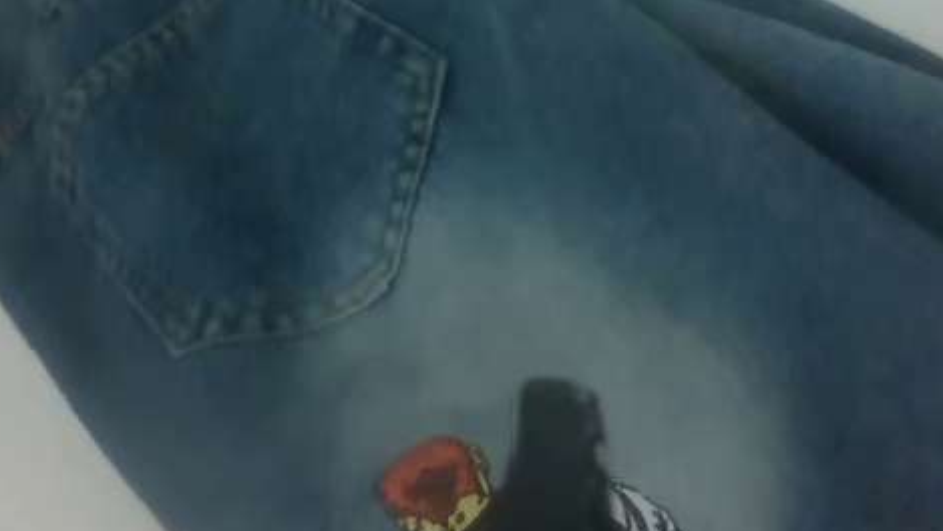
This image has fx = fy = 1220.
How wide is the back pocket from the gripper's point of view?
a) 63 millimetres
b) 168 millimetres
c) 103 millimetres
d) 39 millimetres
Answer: c
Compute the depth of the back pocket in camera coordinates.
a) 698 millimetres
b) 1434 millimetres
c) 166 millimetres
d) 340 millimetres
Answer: d
